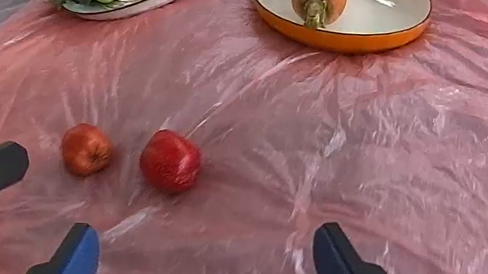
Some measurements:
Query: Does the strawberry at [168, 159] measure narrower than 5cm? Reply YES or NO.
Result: YES.
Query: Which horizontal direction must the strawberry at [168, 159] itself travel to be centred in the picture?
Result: Right.
